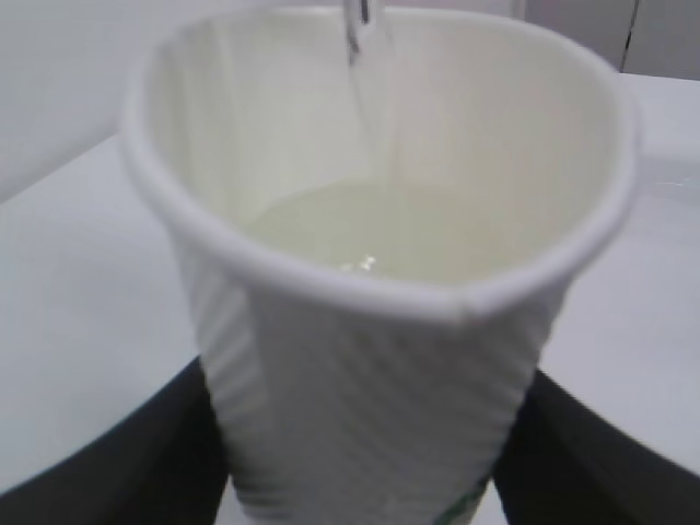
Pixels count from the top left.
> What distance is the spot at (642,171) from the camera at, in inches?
About 15.7 inches from the camera.
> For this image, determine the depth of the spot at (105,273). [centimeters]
Looks like 35.8 centimeters.
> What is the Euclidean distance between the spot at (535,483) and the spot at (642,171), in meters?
approx 0.370 meters
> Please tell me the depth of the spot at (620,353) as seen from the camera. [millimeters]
It's roughly 275 millimeters from the lens.
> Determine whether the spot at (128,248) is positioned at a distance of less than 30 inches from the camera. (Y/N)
Y.
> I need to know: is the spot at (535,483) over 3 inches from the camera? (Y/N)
Y.
